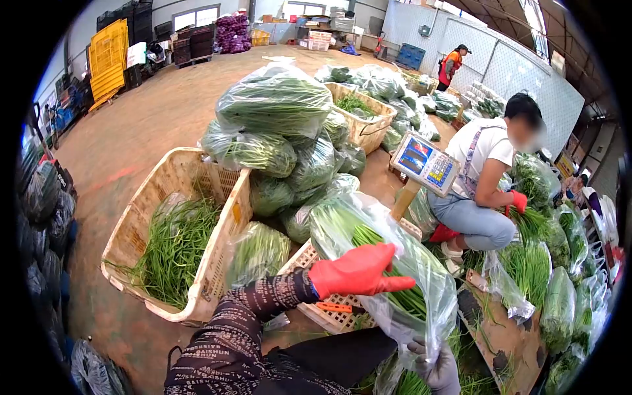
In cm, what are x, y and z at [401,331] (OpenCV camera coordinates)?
(17.5, 28.7, 35.6)

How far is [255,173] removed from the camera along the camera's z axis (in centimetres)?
81.4

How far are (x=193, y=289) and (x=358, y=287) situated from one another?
41.3 cm

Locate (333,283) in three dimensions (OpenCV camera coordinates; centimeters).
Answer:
(1.6, 11.6, 27.4)

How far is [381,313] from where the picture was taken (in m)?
0.384

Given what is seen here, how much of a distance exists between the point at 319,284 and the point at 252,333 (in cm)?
12.3

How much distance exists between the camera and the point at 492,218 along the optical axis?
0.605 metres

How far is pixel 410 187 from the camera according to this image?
29.45 inches

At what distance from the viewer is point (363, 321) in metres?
0.577

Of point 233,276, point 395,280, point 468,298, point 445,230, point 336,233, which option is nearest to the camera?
point 395,280

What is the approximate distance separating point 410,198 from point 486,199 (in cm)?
33.9

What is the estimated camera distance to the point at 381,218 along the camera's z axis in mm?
440

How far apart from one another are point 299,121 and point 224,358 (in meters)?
0.726

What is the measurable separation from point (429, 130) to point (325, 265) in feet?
6.323

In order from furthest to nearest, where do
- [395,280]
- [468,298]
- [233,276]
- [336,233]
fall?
[468,298] > [233,276] > [336,233] > [395,280]

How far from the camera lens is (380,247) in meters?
0.308

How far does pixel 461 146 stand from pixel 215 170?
3.633ft

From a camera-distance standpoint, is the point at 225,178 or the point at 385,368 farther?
the point at 225,178

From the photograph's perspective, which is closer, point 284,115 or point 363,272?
point 363,272

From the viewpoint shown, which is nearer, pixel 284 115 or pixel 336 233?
pixel 336 233

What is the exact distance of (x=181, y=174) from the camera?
0.821 m

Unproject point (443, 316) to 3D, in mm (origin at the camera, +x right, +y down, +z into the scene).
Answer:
(250, 237, 314)

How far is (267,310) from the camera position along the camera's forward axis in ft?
0.922
